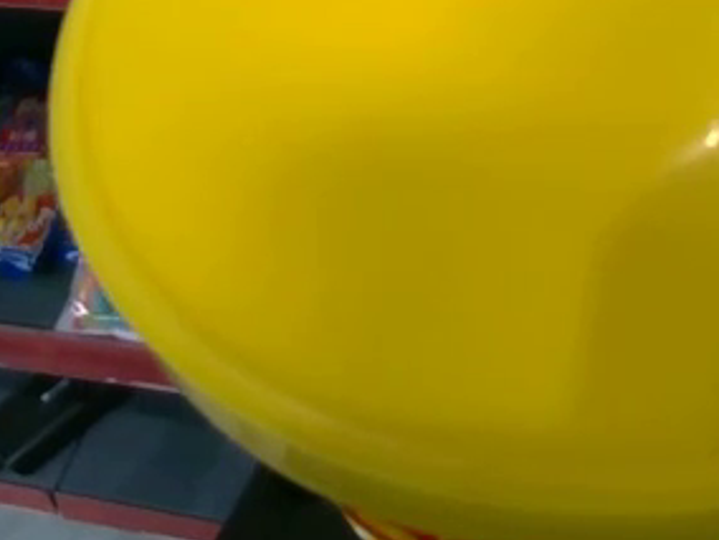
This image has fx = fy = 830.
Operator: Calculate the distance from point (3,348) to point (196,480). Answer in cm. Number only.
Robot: 38.8
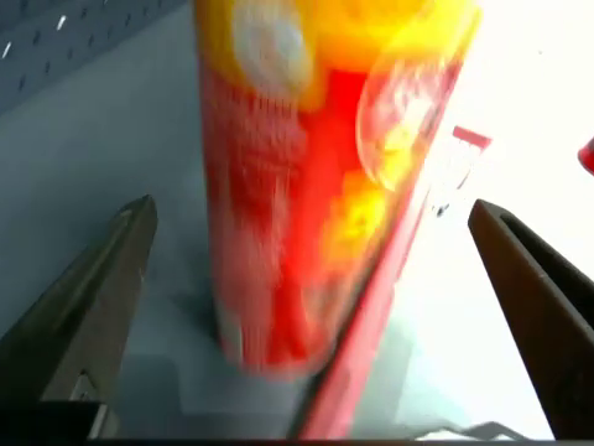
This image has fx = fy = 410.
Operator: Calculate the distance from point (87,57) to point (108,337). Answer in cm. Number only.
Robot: 35.5
